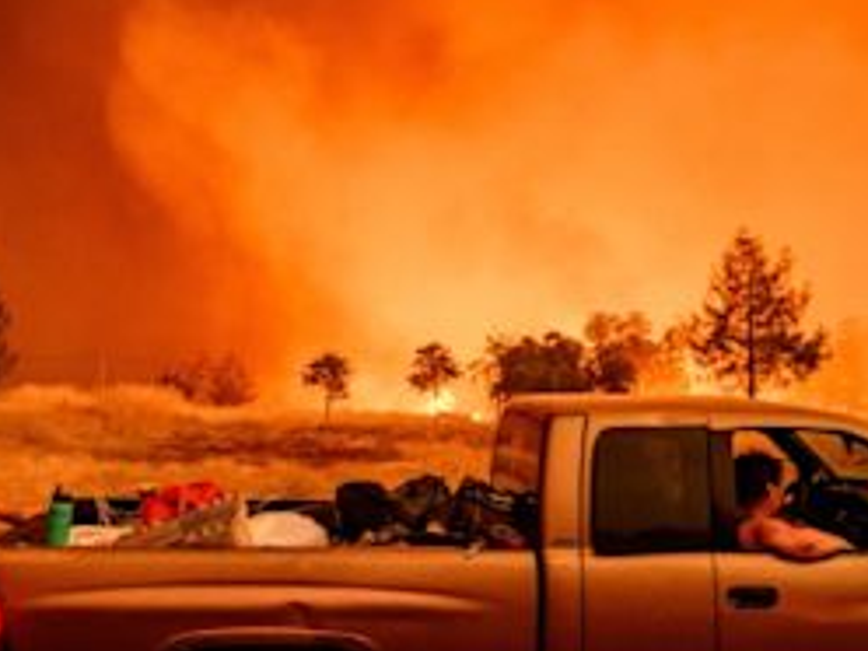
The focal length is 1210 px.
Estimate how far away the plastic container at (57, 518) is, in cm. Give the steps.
Edge pixels: (59, 488), (53, 547)
Real span: about 24.7 cm
Span in pixels = sqrt((59 - 53)^2 + (547 - 488)^2) = 59 px
Distance = focal length * real span / span in pixels = 1210 * 24.7 / 59 = 506.6 cm
